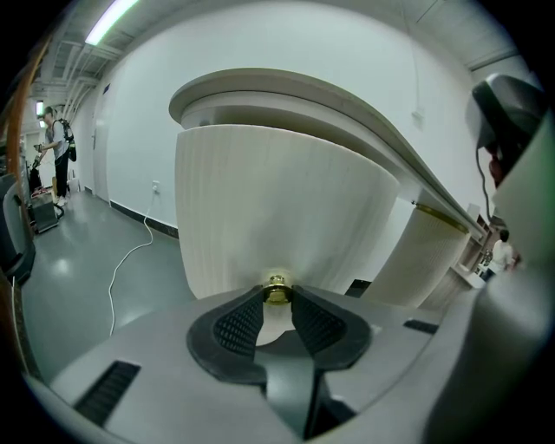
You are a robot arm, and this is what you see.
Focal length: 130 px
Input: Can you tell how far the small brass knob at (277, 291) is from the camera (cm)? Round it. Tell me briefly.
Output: Looks like 10cm.
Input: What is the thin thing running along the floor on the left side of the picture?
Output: It's a white cable that runs down from the wall.
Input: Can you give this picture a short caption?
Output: A gripper reaches for the brass knob on a pale piece of furniture in a white-walled room.
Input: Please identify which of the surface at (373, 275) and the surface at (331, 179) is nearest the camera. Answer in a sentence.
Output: I'd say the surface at (331, 179).
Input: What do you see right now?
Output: I see a dark-fingered gripper at a brass knob on a cream-coloured panel, with white walls, a grey floor and people in the background at either side.
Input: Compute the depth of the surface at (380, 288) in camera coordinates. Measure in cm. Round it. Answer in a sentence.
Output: The camera is 52cm from the surface at (380, 288).
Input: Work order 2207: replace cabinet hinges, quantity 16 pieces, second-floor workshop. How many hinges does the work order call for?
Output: The work order calls for 16 pieces.
